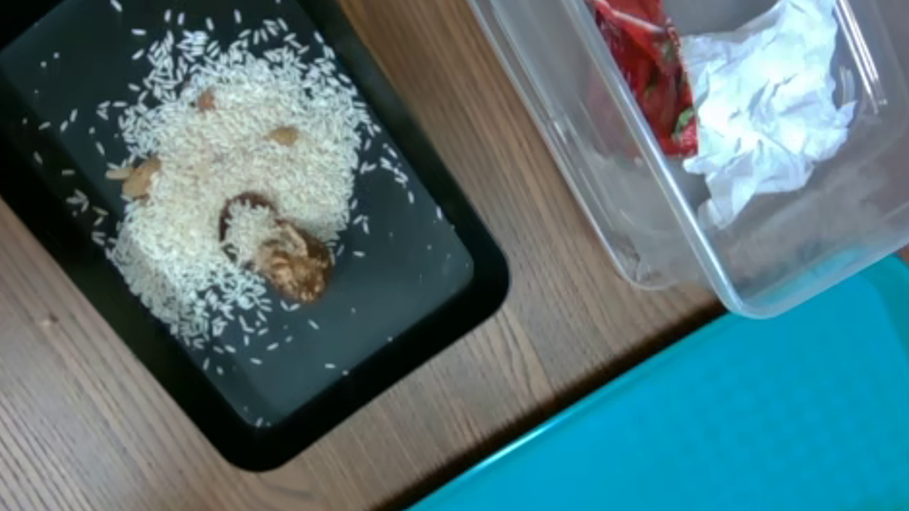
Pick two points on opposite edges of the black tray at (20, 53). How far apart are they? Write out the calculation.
Real span ≈ 19.9 cm
Opposite edges: (73, 282), (359, 41)
Apparent span = sqrt((359 - 73)^2 + (282 - 41)^2) = 374 px
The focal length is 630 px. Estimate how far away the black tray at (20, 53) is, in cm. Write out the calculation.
Depth = focal length * real span / apparent span = 630 * 19.9 / 374 = 33.5 cm
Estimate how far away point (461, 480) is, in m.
0.383
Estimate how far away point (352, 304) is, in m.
0.365
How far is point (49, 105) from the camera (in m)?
0.327
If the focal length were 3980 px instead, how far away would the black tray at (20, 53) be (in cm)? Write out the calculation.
Depth = focal length * real span / apparent span = 3980 * 19.9 / 374 = 211.8 cm
